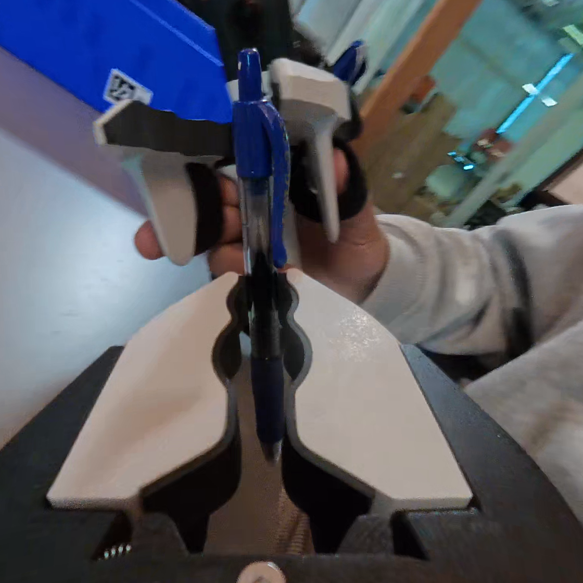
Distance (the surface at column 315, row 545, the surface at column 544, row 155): 4587 millimetres
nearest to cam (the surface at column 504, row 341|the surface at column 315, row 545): the surface at column 315, row 545
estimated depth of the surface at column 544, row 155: 3960 millimetres
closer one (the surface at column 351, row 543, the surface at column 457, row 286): the surface at column 351, row 543
